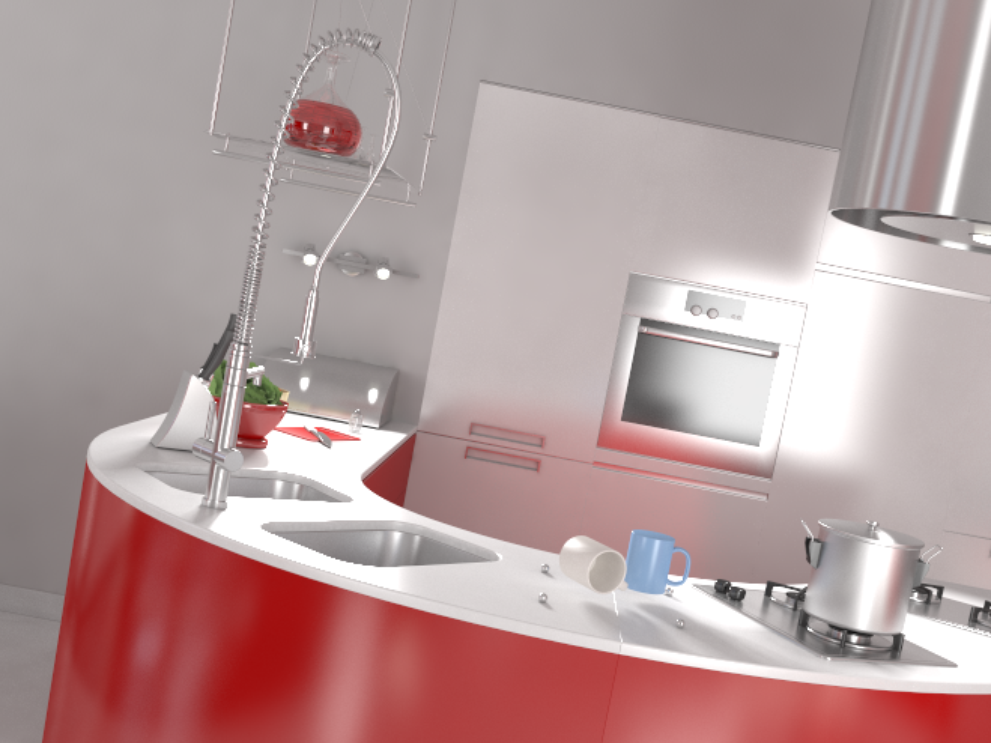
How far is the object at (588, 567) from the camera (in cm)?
234.2
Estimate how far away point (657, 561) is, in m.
2.381
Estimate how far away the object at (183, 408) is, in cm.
310.1
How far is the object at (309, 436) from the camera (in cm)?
376.8
